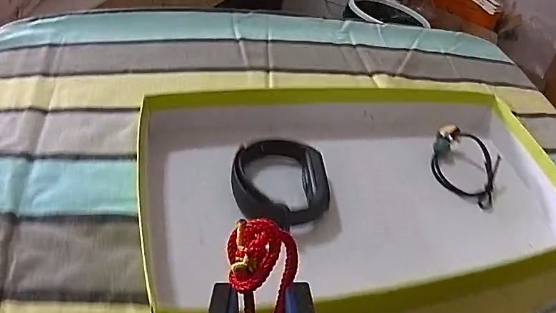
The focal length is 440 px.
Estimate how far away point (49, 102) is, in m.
0.296
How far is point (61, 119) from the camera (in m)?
0.283
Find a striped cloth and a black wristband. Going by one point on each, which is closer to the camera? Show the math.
Striped cloth: pixel (5, 293), depth ≈ 18.4 cm
Black wristband: pixel (255, 206), depth ≈ 23.1 cm
Depths: 18.4 < 23.1
Answer: striped cloth
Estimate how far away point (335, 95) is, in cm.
29.7
